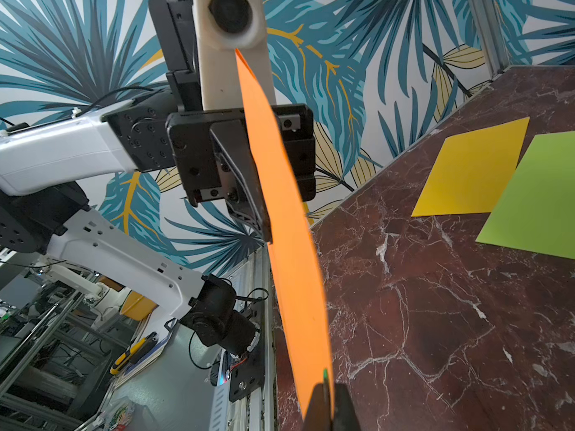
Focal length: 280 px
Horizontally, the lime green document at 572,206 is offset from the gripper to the right.
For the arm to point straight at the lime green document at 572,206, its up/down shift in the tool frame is 0.032 meters down.
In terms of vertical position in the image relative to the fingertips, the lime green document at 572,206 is further up.
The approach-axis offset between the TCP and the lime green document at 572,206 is 0.262 meters.
